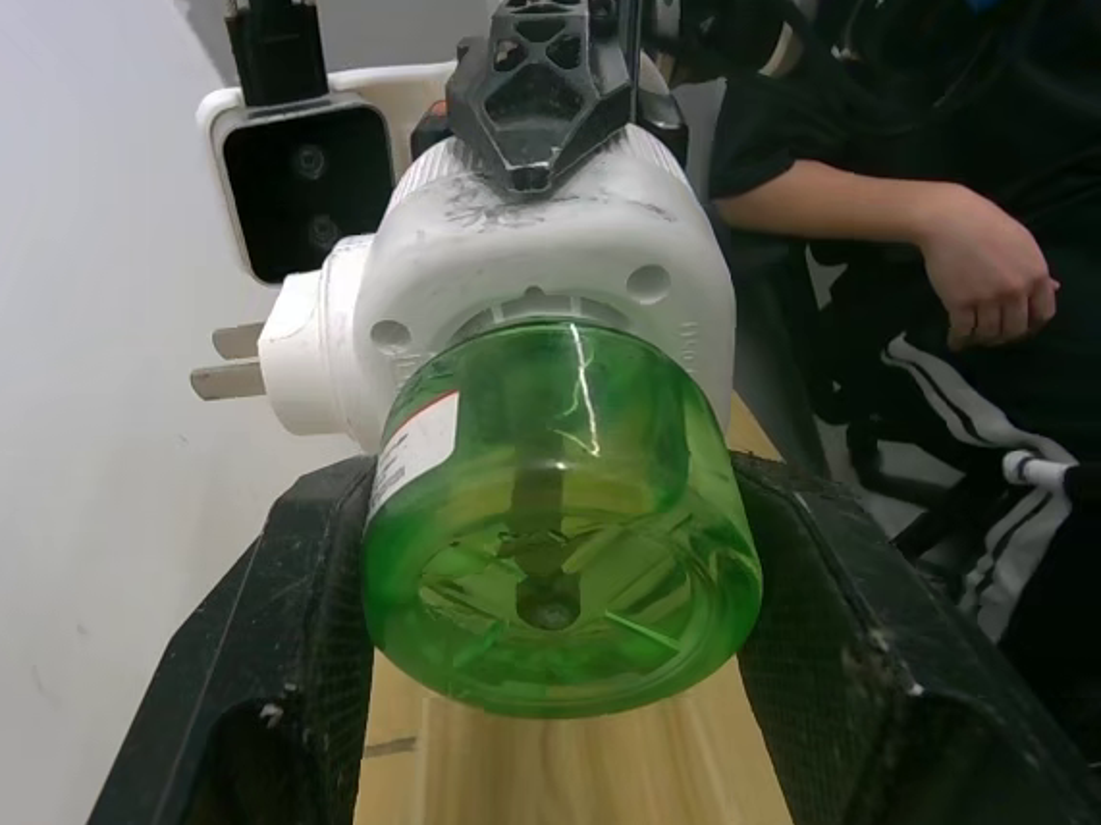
The green liquid bottle width? -> About 0.036 meters.
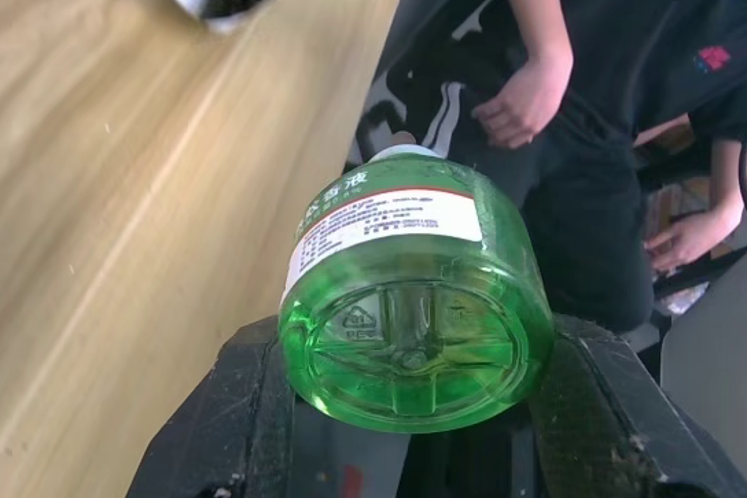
The green bottle width? -> About 0.043 meters.
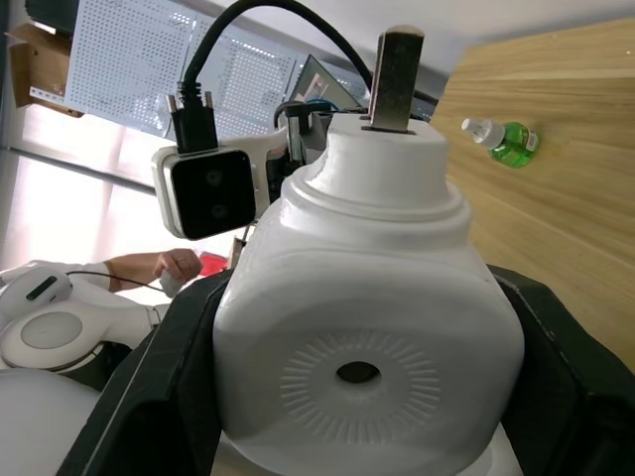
The bottle @ <512, 143> width? -> About 0.036 meters.
